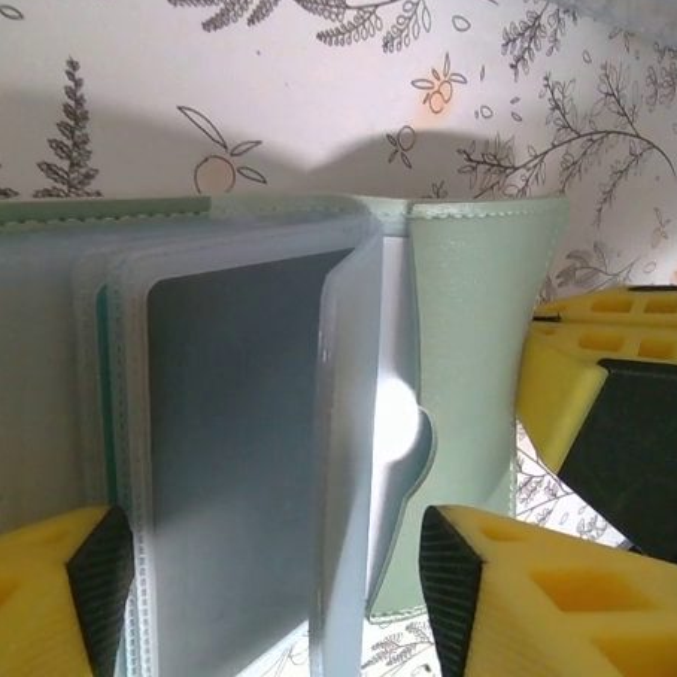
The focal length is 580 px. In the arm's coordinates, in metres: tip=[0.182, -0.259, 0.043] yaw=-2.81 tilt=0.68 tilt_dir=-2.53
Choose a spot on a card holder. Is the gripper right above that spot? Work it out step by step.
Card holder: pixel (461, 336)
Where the gripper would land: (211, 482)
Offset right in the image ~ 0.058 m
Offset up in the image ~ 0.019 m
Image right, in the arm's axes = (cos(yaw), sin(yaw)) = (cos(-2.81), sin(-2.81)) = (-0.946, -0.326)
Image up, in the arm's axes = (-sin(yaw), cos(yaw)) = (0.326, -0.946)
Move = offset right * image right + offset up * image up = 0.058 * (-0.946, -0.326) + 0.019 * (0.326, -0.946) = (-0.049, -0.037) m
New position = tip + move = (0.182, -0.259) + (-0.049, -0.037) = (0.133, -0.296) m
Length of the move = sqrt((-0.049)**2 + (-0.037)**2) = 0.061 m
Lined up (within 0.02 m)? 0.061 >= 0.02, so no
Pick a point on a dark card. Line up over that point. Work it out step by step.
Dark card: pixel (231, 439)
Where the gripper would land: (211, 482)
Offset right in the image ~ 0.004 m
Offset up in the image ~ 0.007 m
Image right, in the arm's axes = (cos(yaw), sin(yaw)) = (cos(-2.81), sin(-2.81)) = (-0.946, -0.326)
Image up, in the arm's axes = (-sin(yaw), cos(yaw)) = (0.326, -0.946)
Move = offset right * image right + offset up * image up = 0.004 * (-0.946, -0.326) + 0.007 * (0.326, -0.946) = (-0.002, -0.008) m
New position = tip + move = (0.182, -0.259) + (-0.002, -0.008) = (0.180, -0.267) m
Length of the move = sqrt((-0.002)**2 + (-0.008)**2) = 0.008 m
Already lined up (within 0.02 m)? 0.008 < 0.02, so yes
